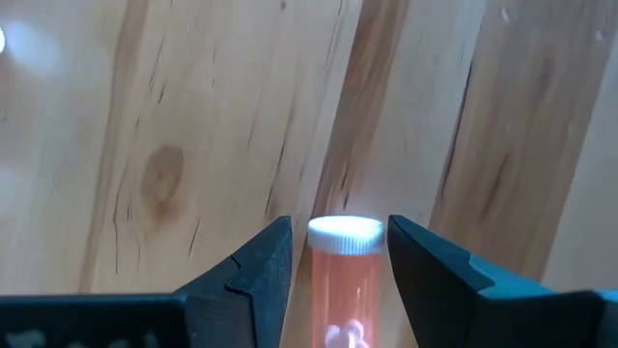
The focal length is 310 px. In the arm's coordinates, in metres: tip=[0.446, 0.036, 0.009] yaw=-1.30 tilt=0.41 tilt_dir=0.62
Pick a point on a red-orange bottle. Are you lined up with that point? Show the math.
Red-orange bottle: at (344, 237)
Spot straight below the gripper: (345, 227)
Error right in the image ≈ -0.001 m
Error up in the image ≈ -0.003 m
Image right, in the arm's axes = (cos(yaw), sin(yaw)) = (cos(-1.30), sin(-1.30)) = (0.267, -0.964)
Image up, in the arm's axes = (-sin(yaw), cos(yaw)) = (0.964, 0.267)
Move = error right * image right + error up * image up = -0.001 * (0.267, -0.964) + (-0.003) * (0.964, 0.267) = (-0.003, 0.000) m
New position = tip + move = (0.446, 0.036) + (-0.003, 0.000) = (0.443, 0.036) m
Distance to move = sqrt((-0.003)^2 + 0.000^2) = 0.003 m
Lined up (within 0.02 m)? 0.003 < 0.02, so yes
